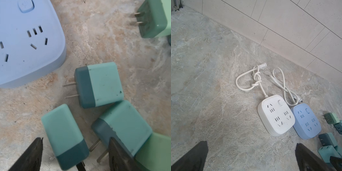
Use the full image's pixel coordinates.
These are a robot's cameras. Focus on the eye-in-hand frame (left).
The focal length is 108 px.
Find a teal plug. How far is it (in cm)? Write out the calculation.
Position in the image: (65, 136)
Edges: (50, 144), (79, 130)
Apparent span = √((79 - 50)² + (144 - 130)²) = 32 px
Physical span ≈ 2.6 cm
Distance from the camera = focal length · physical span / apparent span = 108 · 2.6 / 32 = 8.8 cm
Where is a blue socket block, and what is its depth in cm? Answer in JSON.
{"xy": [12, 34], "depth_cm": 11.2}
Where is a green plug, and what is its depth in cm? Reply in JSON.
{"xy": [164, 152], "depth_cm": 10.5}
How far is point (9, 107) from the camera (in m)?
0.130
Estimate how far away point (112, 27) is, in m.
0.151
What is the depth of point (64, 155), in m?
0.089
